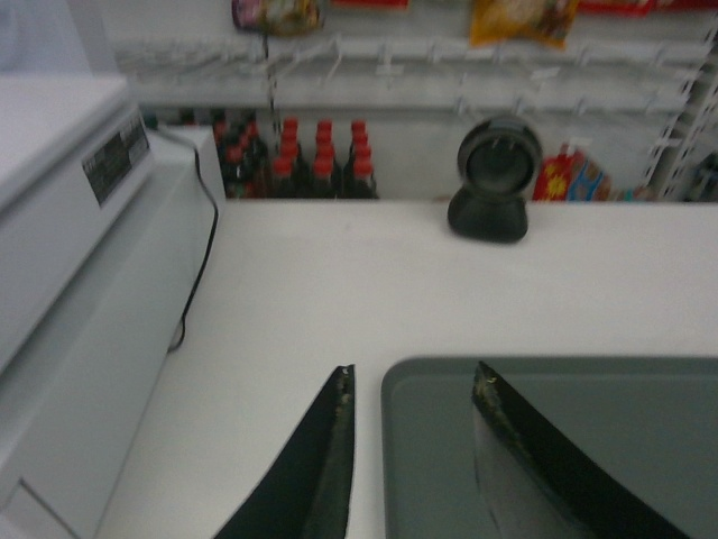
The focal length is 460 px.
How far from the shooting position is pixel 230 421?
0.339 metres

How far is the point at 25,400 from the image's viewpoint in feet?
0.728

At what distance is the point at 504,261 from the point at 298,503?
472 mm

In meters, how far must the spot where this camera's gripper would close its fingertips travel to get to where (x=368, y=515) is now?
0.226

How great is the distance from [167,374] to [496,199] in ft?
1.229

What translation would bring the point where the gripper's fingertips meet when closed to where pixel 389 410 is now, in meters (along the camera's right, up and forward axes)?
(0.006, -0.076, 0.242)

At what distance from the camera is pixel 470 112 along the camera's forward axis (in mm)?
957

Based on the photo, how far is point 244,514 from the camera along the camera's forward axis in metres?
0.063

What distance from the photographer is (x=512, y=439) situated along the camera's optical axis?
7.9 cm

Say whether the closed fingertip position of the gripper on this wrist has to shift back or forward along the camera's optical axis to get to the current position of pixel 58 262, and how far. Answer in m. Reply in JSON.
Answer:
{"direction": "forward", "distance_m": 0.158}

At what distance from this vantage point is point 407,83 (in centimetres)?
91.3

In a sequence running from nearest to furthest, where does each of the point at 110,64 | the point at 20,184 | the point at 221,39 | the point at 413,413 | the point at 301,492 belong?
1. the point at 301,492
2. the point at 20,184
3. the point at 413,413
4. the point at 110,64
5. the point at 221,39

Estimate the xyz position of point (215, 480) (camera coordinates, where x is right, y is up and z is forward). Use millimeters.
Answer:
(-103, -135, 305)

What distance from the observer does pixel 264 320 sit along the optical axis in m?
0.425

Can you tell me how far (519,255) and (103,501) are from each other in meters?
0.440

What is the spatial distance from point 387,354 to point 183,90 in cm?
77.4

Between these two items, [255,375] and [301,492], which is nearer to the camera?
[301,492]

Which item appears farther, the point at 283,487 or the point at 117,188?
the point at 117,188

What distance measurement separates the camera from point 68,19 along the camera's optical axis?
0.402 metres

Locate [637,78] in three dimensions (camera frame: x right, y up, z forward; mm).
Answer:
(545, 411, 928)

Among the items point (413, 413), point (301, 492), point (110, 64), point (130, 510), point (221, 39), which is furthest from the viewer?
point (221, 39)

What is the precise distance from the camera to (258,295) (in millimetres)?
450

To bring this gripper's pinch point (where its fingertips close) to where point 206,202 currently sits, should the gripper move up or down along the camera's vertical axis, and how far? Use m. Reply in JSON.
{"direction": "up", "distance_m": 0.103}

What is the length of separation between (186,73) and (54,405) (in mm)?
823

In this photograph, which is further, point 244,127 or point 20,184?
point 244,127

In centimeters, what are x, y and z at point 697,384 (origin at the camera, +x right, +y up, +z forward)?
(26.7, -8.6, 37.2)

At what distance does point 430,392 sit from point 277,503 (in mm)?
306
